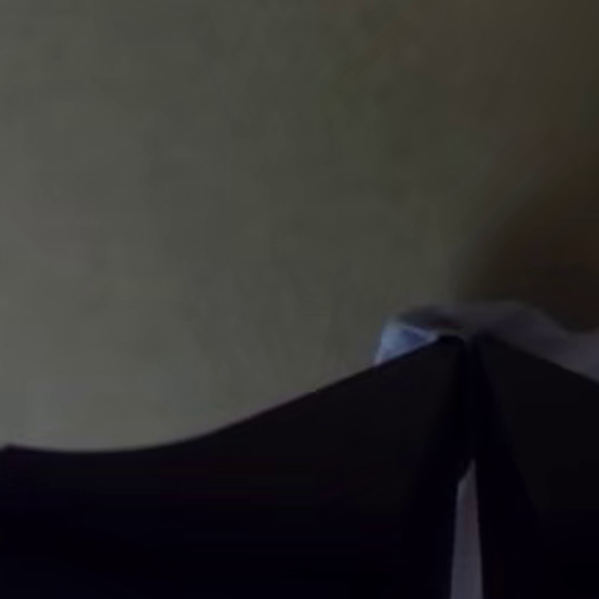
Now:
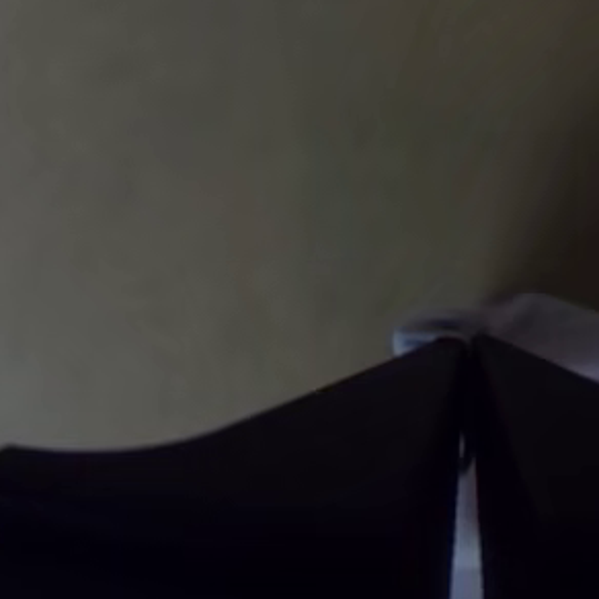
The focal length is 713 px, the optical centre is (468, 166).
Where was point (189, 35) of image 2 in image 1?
[79, 201]
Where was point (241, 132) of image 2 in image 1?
[137, 320]
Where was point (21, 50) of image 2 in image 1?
out of view
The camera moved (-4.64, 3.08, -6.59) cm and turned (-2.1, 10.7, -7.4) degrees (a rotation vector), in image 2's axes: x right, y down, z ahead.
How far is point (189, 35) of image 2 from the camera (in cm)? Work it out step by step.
Match in image 1: (79, 201)
Lens distortion: too large to triangulate
Depth by eye: about 21.8 cm
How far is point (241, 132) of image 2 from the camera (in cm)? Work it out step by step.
Match in image 1: (137, 320)
Lens distortion: too large to triangulate
Depth by eye: about 21.1 cm
